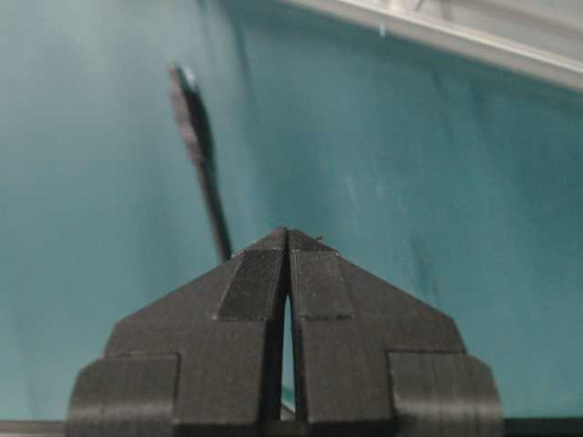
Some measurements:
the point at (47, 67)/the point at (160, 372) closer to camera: the point at (160, 372)
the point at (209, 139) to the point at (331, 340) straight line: 22 cm
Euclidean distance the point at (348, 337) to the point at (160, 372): 3 cm
